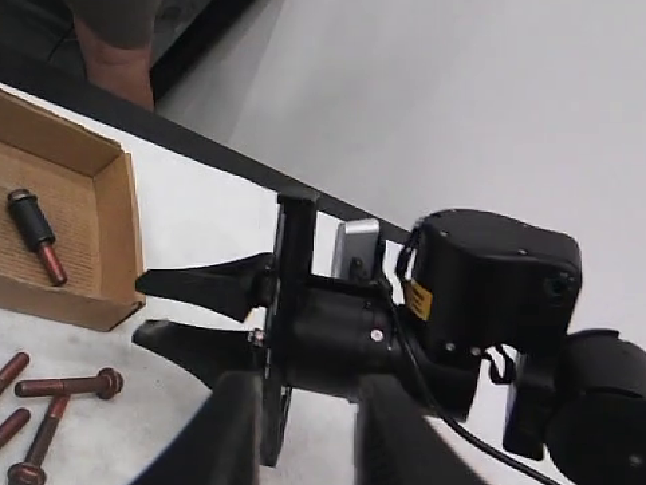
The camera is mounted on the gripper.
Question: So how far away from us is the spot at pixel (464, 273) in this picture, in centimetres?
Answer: 31.6 cm

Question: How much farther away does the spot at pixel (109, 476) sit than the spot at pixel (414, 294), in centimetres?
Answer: 6.0 cm

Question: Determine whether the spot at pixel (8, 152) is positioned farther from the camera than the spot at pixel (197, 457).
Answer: yes

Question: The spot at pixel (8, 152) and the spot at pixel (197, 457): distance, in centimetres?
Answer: 47.0 cm

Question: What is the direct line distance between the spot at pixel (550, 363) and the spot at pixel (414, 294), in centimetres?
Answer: 7.5 cm

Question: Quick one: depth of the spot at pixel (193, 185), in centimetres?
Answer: 65.0 cm

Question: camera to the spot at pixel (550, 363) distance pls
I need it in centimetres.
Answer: 33.5 cm

